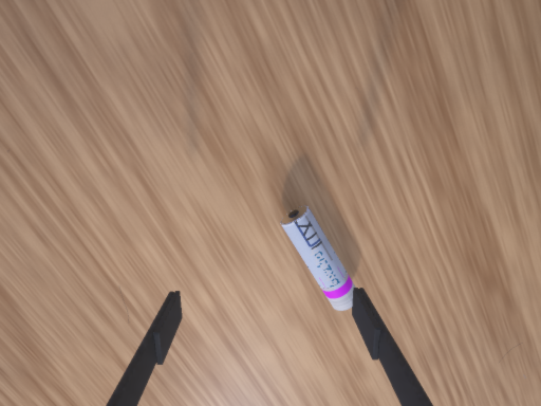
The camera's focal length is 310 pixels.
Depth aside, aligning with the battery needs a move of 29 mm right and 12 mm up.
Comparing the surface at (277, 269) with the surface at (76, 32), the fingertips are nearer to the surface at (277, 269).
The along-axis distance from the fingertips to the battery works out to 25 mm.
